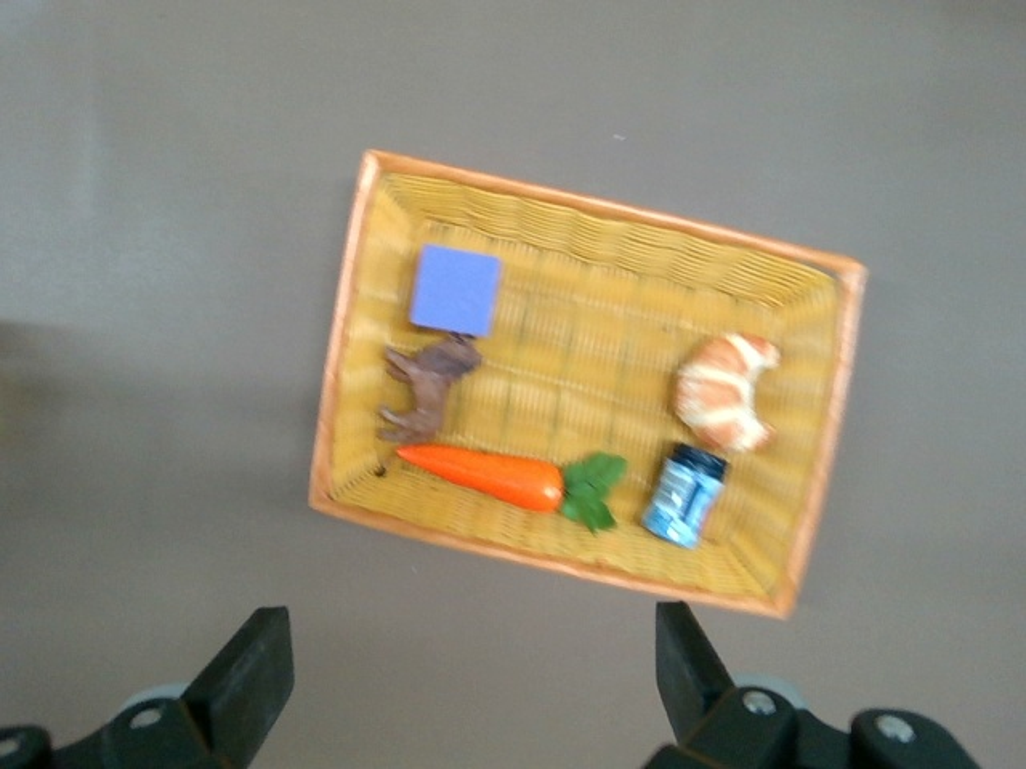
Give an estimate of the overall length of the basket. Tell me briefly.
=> 399 mm or so.
